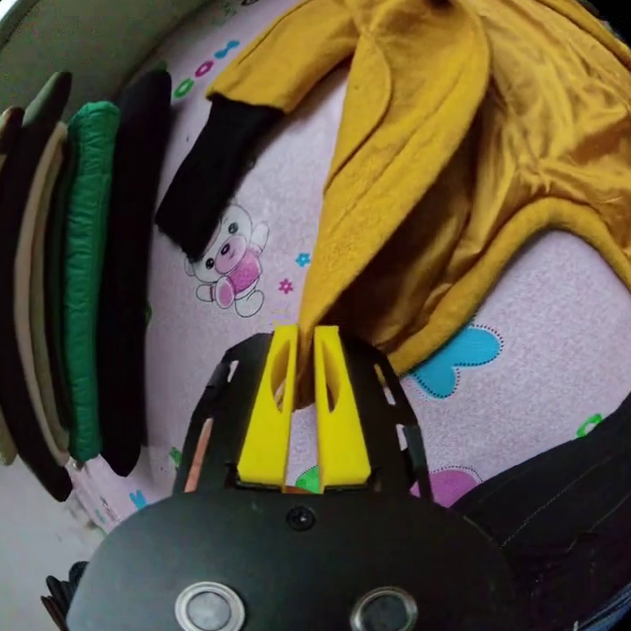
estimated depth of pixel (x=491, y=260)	18 centimetres
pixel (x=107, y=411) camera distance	30 centimetres
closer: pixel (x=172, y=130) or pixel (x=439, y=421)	pixel (x=439, y=421)
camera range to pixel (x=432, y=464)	22 centimetres
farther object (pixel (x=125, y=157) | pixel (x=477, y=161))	pixel (x=125, y=157)
